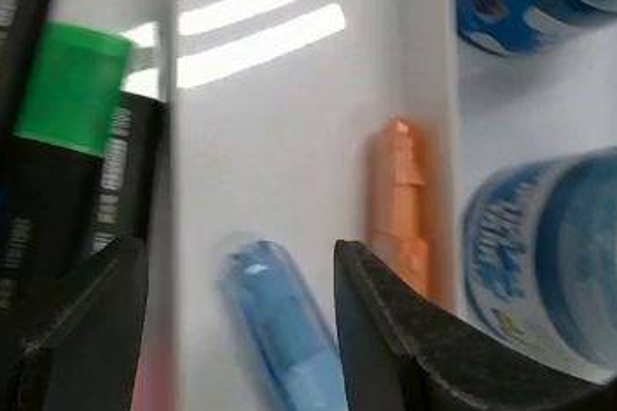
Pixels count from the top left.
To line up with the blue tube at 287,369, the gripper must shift right.
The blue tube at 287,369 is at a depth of 20 cm.
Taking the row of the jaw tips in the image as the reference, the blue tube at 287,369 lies below it.
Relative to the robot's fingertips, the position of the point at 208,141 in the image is higher.
